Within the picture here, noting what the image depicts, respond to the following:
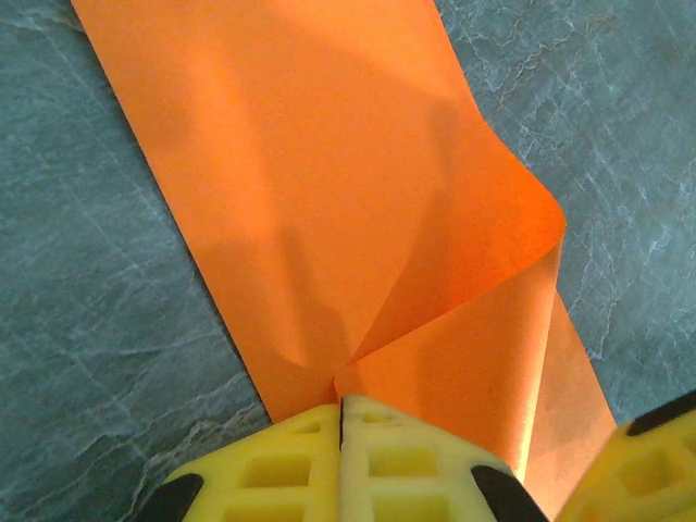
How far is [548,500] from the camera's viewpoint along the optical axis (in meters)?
0.123

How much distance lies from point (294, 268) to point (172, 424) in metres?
0.039

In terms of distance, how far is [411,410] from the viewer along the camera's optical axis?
0.316 ft

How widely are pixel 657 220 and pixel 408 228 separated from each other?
5.23 inches

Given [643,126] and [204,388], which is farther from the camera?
[643,126]

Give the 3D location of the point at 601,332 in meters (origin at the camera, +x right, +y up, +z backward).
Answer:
(0.090, -0.024, -0.148)

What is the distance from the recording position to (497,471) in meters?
0.062

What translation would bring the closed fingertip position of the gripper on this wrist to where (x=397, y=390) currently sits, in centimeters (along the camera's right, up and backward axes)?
(1.1, 0.5, -0.3)

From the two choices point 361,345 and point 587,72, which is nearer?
point 361,345

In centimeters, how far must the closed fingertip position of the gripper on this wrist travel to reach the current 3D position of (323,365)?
1.3

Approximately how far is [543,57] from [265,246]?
0.132m

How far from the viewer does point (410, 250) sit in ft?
0.366

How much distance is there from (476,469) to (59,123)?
92 mm

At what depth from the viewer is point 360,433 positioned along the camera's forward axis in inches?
2.88

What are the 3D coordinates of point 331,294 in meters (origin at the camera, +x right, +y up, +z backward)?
(-0.003, -0.007, -0.099)

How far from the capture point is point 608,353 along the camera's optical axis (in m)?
0.147

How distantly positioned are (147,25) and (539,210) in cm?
11.6

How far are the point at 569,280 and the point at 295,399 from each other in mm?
104

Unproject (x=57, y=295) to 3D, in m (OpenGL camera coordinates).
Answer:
(-0.050, -0.006, -0.074)

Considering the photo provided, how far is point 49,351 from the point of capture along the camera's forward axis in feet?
0.237

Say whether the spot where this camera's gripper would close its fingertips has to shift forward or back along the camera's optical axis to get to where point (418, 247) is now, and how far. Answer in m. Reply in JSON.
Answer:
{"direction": "forward", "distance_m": 0.019}

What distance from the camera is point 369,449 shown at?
6.8 cm

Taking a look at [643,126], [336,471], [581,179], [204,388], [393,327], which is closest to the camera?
[336,471]

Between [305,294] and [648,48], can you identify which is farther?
[648,48]

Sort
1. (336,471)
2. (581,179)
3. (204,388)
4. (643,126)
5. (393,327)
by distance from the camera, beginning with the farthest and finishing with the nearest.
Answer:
(643,126)
(581,179)
(393,327)
(204,388)
(336,471)

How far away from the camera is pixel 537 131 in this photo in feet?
0.484

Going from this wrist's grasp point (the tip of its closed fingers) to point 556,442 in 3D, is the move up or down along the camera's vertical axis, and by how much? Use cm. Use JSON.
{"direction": "down", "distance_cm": 1.9}
